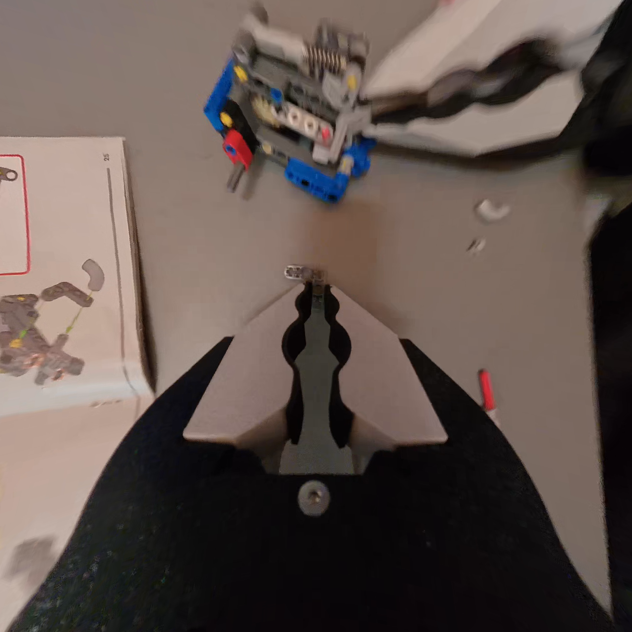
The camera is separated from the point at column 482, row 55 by 10.5 centimeters.
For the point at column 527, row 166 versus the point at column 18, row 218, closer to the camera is the point at column 18, row 218.
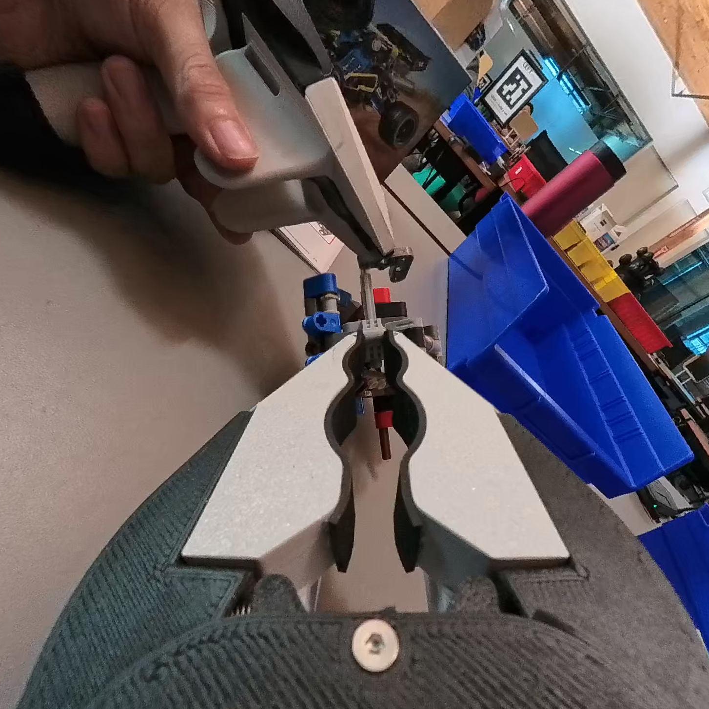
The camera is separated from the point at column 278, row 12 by 14.4 centimeters.
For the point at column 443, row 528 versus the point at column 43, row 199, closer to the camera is the point at column 443, row 528.
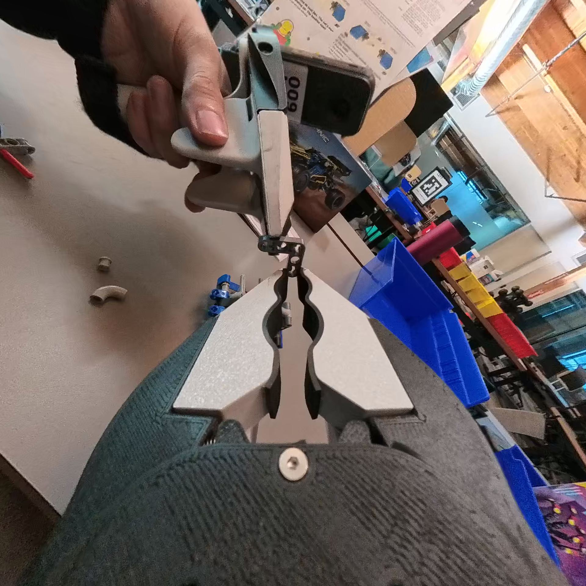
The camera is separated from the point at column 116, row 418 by 6.1 centimeters.
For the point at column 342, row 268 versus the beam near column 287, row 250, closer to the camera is the beam near column 287, row 250.
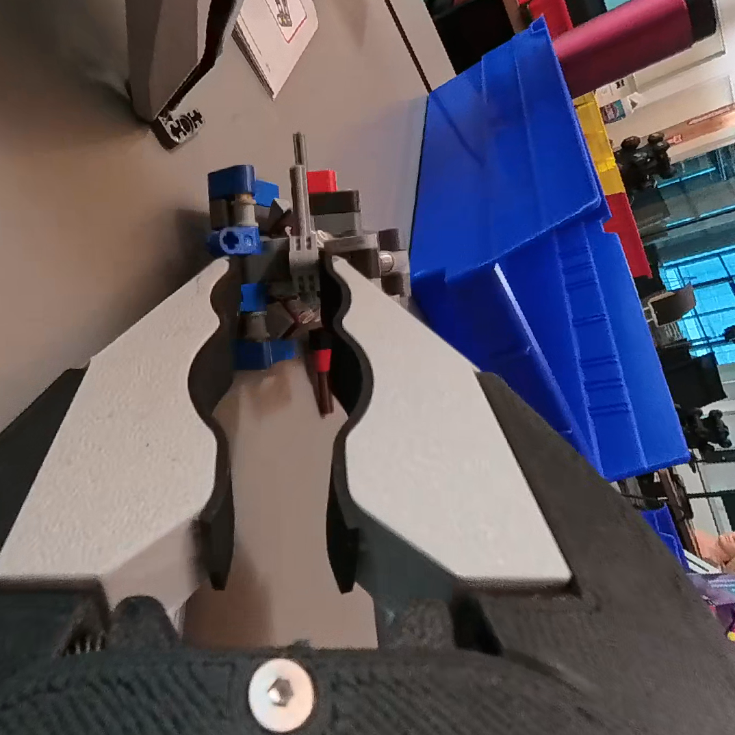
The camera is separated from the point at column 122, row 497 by 7.0 centimeters.
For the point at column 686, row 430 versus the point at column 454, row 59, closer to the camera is the point at column 454, row 59.
